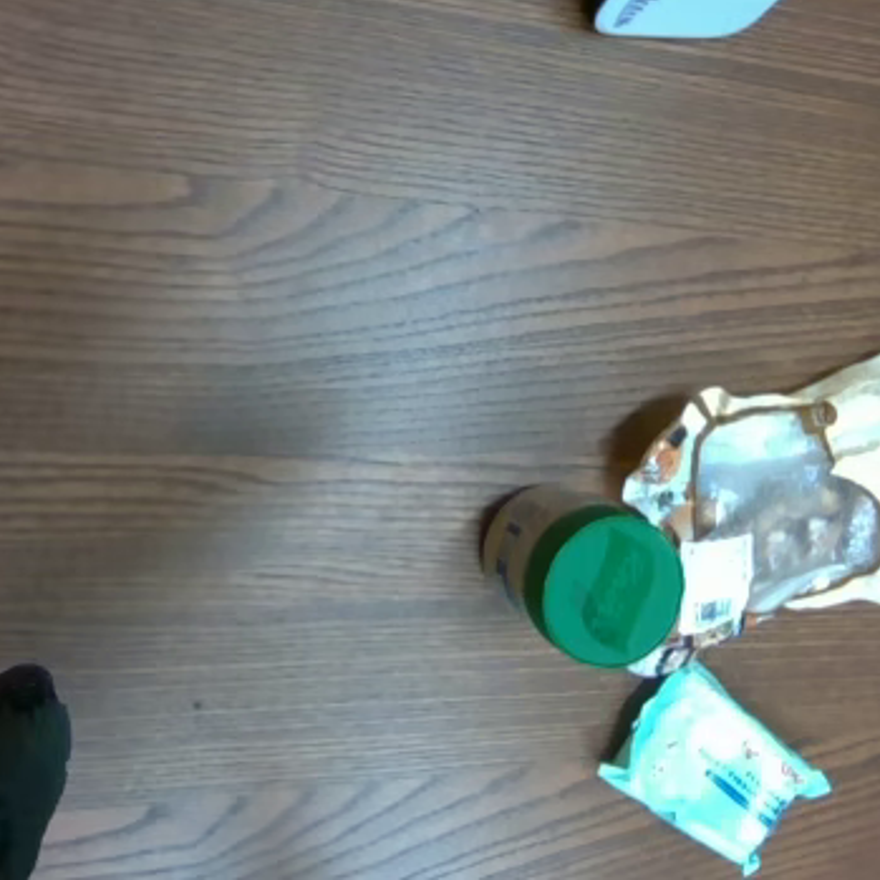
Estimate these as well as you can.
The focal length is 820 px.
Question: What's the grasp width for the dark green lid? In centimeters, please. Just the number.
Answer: 6.6

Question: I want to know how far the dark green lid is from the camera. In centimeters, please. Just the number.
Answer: 33.8

